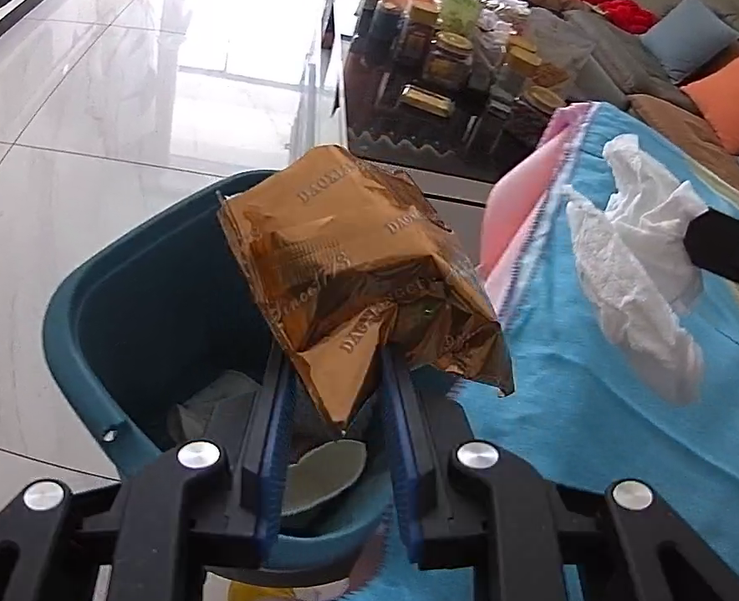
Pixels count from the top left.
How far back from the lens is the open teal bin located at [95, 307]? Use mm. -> 227 mm
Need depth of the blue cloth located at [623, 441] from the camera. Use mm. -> 188 mm
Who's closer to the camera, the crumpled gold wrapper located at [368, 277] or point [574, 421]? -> the crumpled gold wrapper located at [368, 277]
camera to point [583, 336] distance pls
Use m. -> 0.217 m
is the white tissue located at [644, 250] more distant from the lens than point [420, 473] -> yes
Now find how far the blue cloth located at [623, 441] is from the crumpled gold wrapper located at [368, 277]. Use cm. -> 14.2 cm
